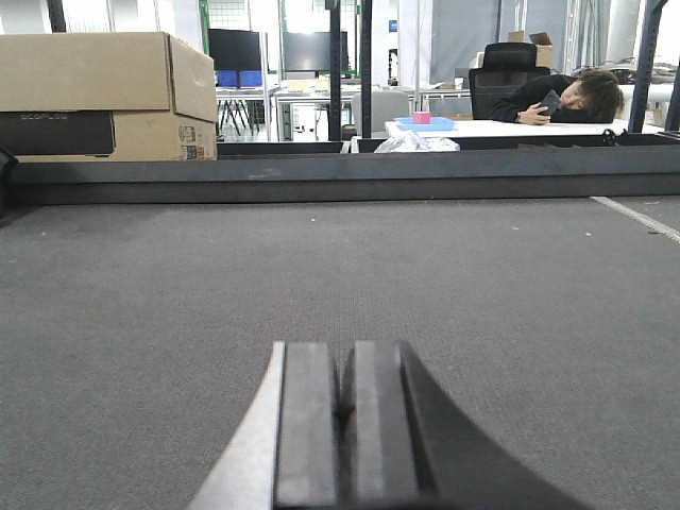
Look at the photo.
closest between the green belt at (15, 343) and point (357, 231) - can't see any green belt
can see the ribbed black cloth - 0
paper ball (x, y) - not in the image
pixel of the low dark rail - (340, 176)
